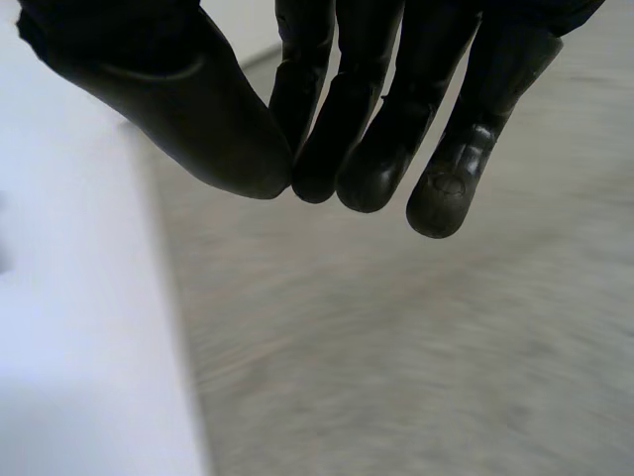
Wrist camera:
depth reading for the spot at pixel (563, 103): 61.5 cm
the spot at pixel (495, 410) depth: 47.5 cm
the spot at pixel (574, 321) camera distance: 49.3 cm
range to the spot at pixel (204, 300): 63.3 cm
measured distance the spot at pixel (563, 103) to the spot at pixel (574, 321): 34.8 cm
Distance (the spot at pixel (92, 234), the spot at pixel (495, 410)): 63.6 cm
